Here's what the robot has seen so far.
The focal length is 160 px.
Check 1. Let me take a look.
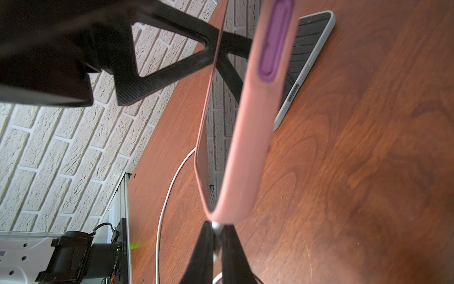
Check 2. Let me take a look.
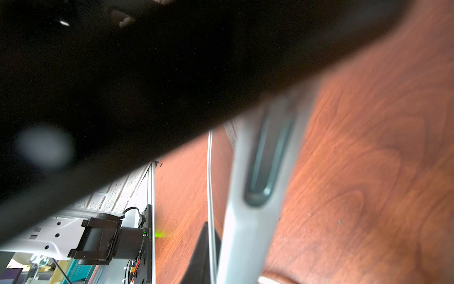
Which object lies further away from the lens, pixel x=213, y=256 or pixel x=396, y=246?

Pixel x=396, y=246

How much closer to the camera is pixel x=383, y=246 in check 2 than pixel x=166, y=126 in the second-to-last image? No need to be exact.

39 cm

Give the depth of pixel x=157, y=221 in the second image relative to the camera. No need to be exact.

Approx. 41 cm

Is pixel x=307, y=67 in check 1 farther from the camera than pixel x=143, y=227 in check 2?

No

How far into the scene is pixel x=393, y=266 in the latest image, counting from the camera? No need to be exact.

Approx. 10 cm

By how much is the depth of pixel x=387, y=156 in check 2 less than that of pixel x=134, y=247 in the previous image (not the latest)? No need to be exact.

25 cm

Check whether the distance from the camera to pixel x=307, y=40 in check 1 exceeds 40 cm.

No

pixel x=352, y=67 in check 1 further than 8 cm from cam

Yes

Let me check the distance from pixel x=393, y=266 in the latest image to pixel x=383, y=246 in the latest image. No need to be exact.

Approx. 1 cm

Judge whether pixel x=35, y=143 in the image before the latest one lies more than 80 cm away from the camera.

No

